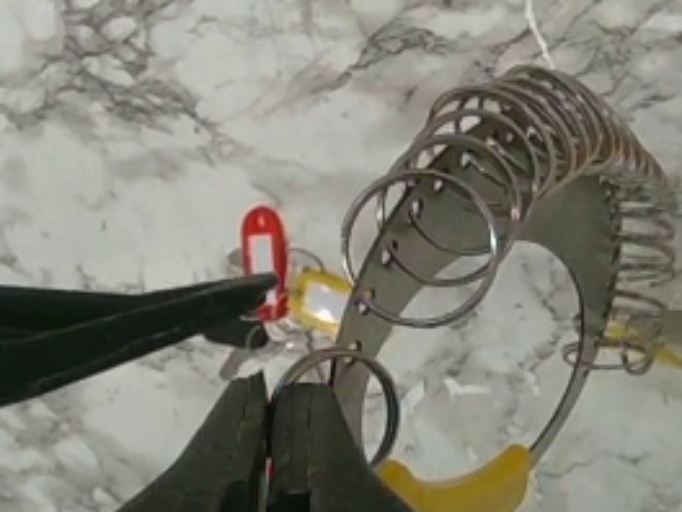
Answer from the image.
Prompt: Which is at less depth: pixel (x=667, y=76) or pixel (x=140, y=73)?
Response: pixel (x=667, y=76)

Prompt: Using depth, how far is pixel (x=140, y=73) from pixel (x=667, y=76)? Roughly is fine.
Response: 10 in

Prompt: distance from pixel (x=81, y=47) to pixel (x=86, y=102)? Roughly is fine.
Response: 1 in

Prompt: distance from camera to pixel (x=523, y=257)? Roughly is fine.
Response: 14 in

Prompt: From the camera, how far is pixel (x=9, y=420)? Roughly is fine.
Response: 24 in

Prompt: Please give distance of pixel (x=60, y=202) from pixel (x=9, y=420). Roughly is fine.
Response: 6 in

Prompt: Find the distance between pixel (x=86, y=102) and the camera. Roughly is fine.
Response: 20 in

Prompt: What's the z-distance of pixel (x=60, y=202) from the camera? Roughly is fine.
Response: 21 in

